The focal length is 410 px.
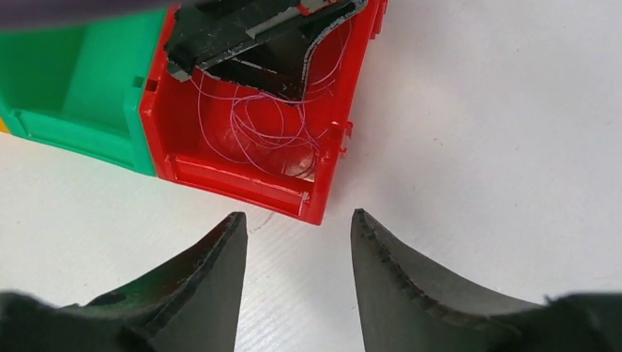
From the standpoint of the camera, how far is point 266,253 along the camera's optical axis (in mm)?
303

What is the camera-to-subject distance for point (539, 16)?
29.1 centimetres

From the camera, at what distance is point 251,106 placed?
0.304 meters

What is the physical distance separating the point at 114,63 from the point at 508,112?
0.303 meters

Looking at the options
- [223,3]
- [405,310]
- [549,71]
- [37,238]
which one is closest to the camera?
[405,310]

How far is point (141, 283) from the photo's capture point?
8.3 cm

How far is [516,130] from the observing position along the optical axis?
289mm

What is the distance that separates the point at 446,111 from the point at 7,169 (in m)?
0.356

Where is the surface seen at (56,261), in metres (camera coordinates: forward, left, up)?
(0.321, 0.205, -0.069)

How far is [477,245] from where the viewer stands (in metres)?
0.288

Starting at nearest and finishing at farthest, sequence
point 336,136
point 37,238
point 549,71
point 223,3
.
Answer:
point 223,3, point 336,136, point 549,71, point 37,238

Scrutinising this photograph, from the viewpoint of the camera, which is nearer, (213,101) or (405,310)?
(405,310)

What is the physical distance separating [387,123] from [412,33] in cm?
7.0

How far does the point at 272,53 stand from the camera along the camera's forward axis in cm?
21.5

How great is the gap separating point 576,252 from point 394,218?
12.5 cm

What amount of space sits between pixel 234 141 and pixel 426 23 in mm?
167

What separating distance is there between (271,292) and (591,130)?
255 mm

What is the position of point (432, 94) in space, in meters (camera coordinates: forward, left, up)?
(0.296, -0.089, 0.059)

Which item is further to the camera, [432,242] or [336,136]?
[432,242]

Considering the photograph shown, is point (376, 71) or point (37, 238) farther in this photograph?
point (37, 238)

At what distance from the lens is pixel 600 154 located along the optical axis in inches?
11.12

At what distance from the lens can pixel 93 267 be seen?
0.317m

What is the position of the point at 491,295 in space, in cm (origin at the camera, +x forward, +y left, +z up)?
(7.6, -3.4, -2.2)
